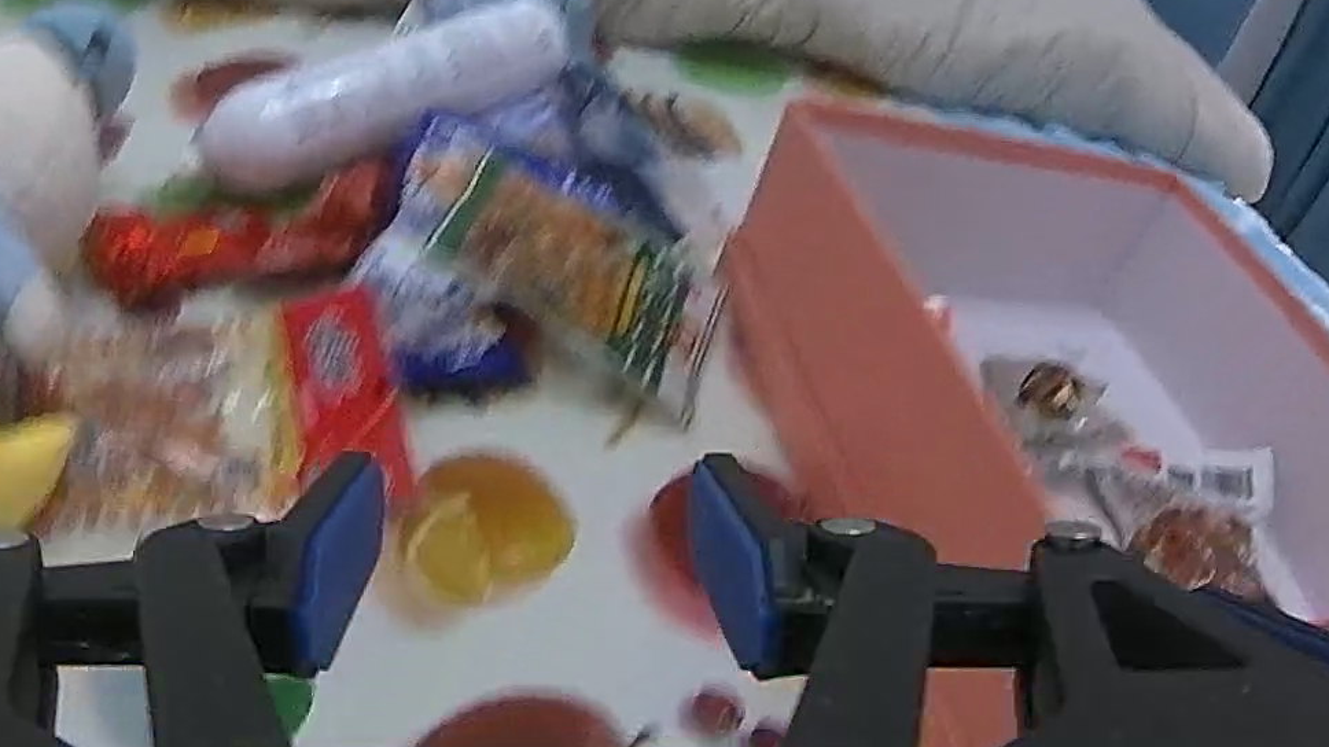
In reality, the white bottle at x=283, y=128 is five centimetres wide.
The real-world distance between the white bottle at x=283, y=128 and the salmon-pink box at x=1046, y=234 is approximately forty-six centimetres.
